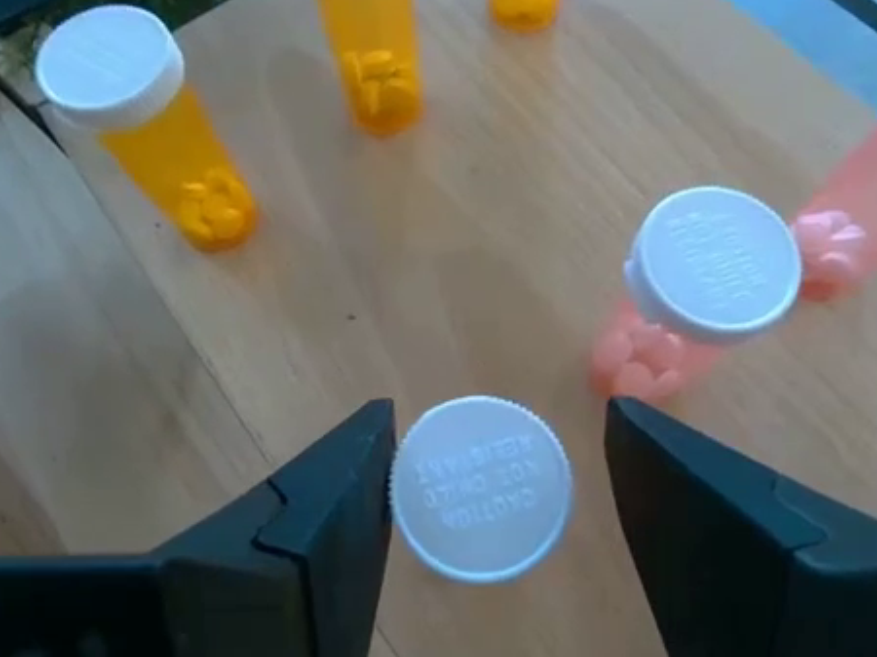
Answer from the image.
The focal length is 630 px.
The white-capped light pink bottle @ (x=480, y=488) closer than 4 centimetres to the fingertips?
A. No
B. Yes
B
